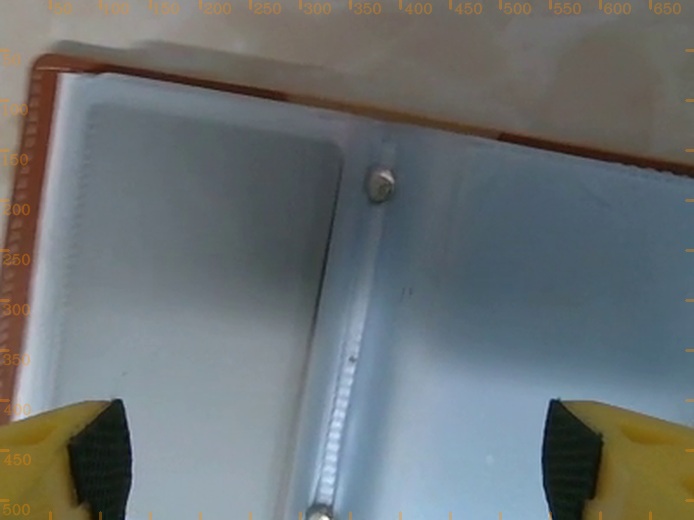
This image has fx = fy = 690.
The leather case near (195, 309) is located 0.055 m from the end effector's fingertips.
